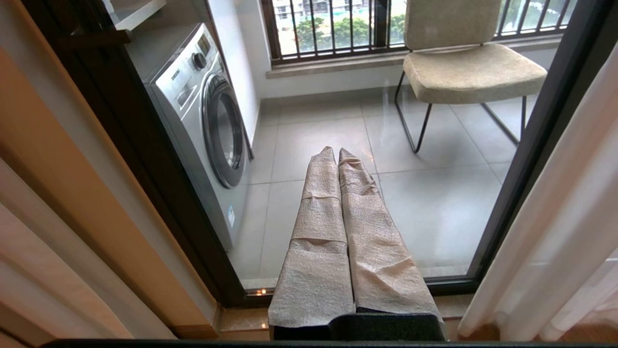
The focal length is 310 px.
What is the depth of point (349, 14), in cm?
171.5
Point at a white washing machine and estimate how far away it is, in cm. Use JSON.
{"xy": [175, 54], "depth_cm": 93.3}
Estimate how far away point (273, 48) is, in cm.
184.4
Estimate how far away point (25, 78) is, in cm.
48.7
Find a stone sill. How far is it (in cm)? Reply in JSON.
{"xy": [346, 65], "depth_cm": 185.2}
